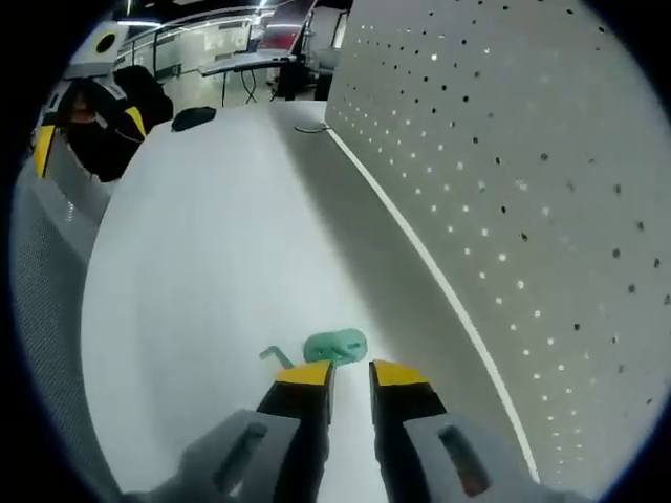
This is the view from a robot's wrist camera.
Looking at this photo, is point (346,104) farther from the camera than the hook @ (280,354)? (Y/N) Y
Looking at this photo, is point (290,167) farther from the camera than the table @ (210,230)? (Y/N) Y
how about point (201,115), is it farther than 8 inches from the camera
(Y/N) Y
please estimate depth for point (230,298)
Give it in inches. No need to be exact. Estimated at 6 inches.
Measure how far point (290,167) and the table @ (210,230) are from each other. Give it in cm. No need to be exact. Somewhere around 14 centimeters.
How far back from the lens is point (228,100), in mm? That's 2252 millimeters.
